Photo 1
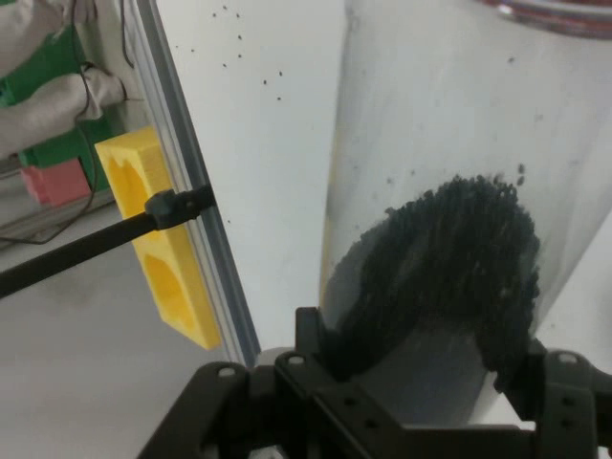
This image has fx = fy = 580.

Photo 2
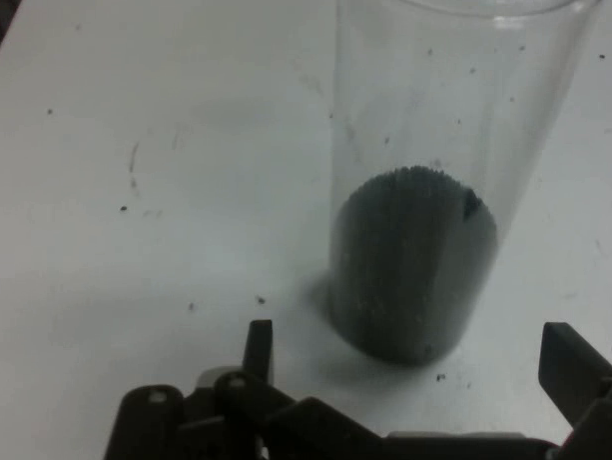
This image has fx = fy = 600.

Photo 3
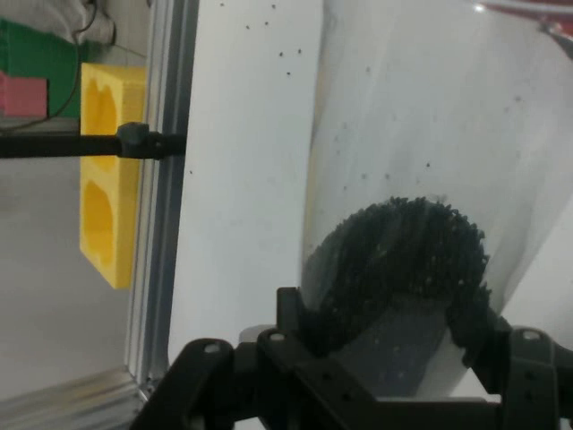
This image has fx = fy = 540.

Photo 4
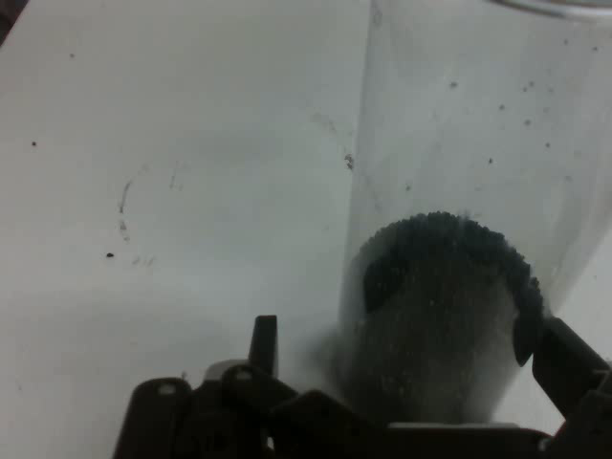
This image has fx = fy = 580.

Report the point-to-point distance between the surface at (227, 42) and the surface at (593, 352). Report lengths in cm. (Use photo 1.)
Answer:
32.6
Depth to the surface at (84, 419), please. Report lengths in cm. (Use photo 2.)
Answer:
24.4
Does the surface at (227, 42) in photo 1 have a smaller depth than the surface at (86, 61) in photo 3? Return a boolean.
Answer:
True
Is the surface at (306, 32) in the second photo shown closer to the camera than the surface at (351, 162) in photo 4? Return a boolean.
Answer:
False
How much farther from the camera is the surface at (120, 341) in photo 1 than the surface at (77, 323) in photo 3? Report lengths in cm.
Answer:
30.5
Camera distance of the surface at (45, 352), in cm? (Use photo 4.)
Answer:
23.0
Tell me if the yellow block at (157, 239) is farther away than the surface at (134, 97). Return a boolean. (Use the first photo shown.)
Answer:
False
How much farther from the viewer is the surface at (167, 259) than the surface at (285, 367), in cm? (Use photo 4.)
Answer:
3.6
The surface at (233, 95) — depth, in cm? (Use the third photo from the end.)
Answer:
37.0
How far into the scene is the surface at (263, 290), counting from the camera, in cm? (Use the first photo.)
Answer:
57.4
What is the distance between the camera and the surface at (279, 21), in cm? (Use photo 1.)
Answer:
38.7
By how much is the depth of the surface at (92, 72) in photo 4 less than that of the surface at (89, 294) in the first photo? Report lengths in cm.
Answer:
129.9
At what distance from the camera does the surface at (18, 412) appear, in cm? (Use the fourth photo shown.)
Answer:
21.3
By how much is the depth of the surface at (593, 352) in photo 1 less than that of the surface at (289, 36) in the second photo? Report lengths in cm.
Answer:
10.8
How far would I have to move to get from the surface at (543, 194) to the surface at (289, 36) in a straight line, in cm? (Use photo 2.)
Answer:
19.6
